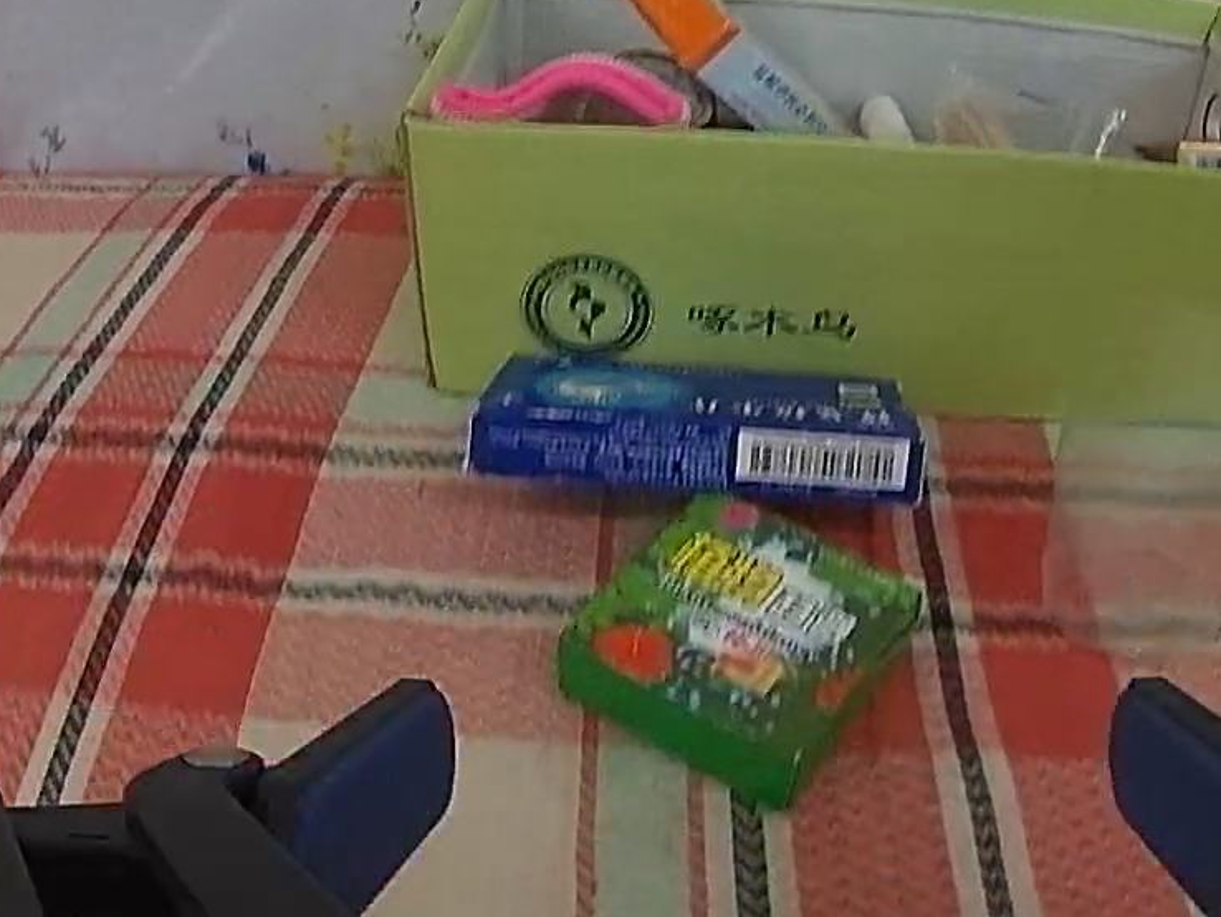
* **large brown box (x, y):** Not in this picture
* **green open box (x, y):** 882,287
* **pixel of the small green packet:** 742,643
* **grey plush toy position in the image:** Grey plush toy not found
